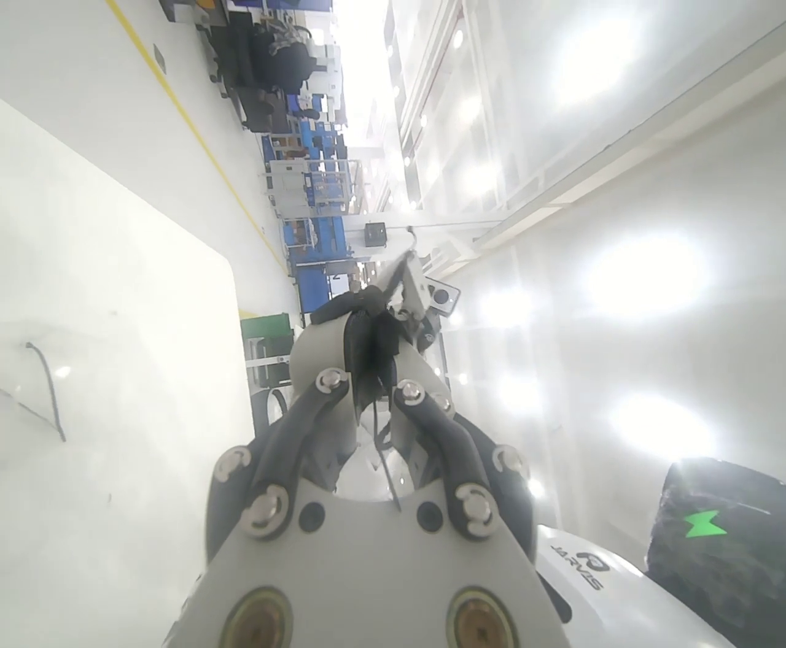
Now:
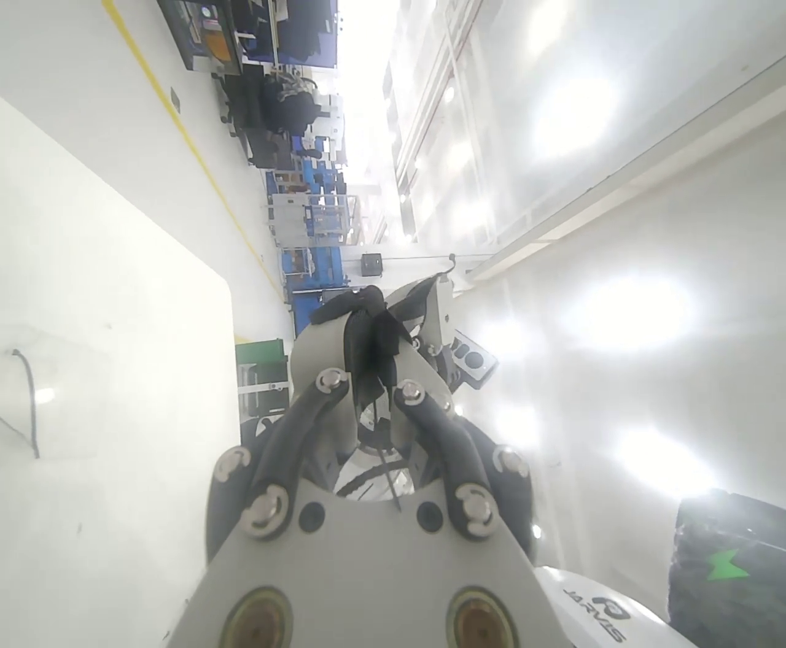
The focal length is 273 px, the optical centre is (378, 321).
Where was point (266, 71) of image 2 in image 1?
[255, 19]
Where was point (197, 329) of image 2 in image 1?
[201, 309]
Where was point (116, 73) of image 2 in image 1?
[93, 30]
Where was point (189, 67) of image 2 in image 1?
[171, 18]
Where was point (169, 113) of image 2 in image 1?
[156, 77]
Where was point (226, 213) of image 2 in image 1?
[223, 183]
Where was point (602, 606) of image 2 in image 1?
[584, 560]
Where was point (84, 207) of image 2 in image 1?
[76, 193]
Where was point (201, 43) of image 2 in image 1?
out of view
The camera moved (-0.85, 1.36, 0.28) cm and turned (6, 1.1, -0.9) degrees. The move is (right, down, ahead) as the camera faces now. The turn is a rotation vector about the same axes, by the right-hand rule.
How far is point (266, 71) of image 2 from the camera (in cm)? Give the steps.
Same point in image 1: (255, 19)
Lens distortion: small
With the camera's turn undone = (255, 19) rotated by (-6, -1.1, 0.9) degrees = (265, 72)
Shift in x = 265 - 266 = -1 px, too small to triangulate
Estimated depth: about 302.7 cm
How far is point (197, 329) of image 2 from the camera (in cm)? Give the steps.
Same point in image 1: (201, 309)
Lens distortion: small
With the camera's turn undone = (201, 309) rotated by (-6, -1.1, 0.9) degrees = (193, 335)
Shift in y = 335 - 329 = 6 px, too small to triangulate
Estimated depth: about 55.5 cm
